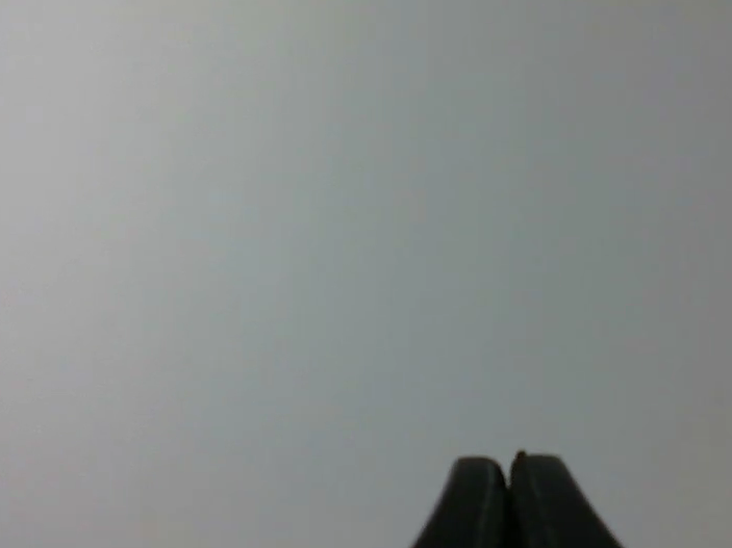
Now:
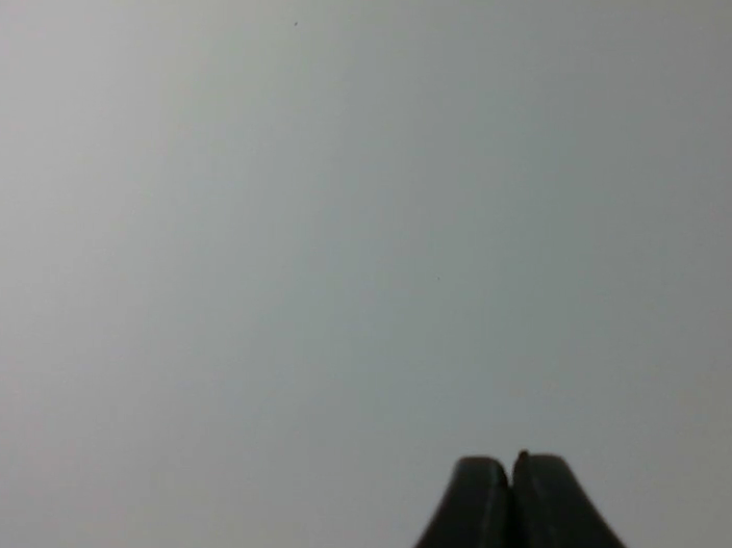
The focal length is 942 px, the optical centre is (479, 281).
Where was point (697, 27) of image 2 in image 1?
[697, 109]
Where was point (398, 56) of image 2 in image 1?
[400, 123]
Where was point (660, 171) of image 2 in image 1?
[658, 251]
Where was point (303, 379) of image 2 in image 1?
[298, 443]
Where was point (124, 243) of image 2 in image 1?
[122, 298]
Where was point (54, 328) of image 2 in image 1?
[50, 380]
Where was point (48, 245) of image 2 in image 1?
[45, 297]
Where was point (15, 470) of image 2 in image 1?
[7, 522]
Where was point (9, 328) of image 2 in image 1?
[5, 378]
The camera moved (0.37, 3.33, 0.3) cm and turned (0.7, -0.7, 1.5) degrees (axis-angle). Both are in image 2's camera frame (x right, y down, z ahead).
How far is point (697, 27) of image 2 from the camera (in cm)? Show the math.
Same point in image 1: (697, 109)
Lens distortion: small
Without the rotation = (697, 109) rotated by (-0.7, 0.7, -1.5) degrees = (704, 115)
Shift in y = 115 - 27 = 88 px
Pixels from centre = 115 - 281 = -166 px
Depth = (focal length * move down - pixels from centre * move ahead) / shift = (942 * 3.33 - (-166) * 0.3) / 88 = (3136.86 - (-49.8)) / 88 = 3186.66 / 88 = 36.2 cm
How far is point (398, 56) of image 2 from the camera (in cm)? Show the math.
Same point in image 1: (400, 123)
Lens distortion: small
Without the rotation = (400, 123) rotated by (-0.7, 0.7, -1.5) degrees = (408, 137)
Shift in y = 137 - 56 = 81 px
Pixels from centre = 137 - 281 = -144 px
Depth = (focal length * move down - pixels from centre * move ahead) / shift = (942 * 3.33 - (-144) * 0.3) / 81 = (3136.86 - (-43.2)) / 81 = 3180.06 / 81 = 39.3 cm
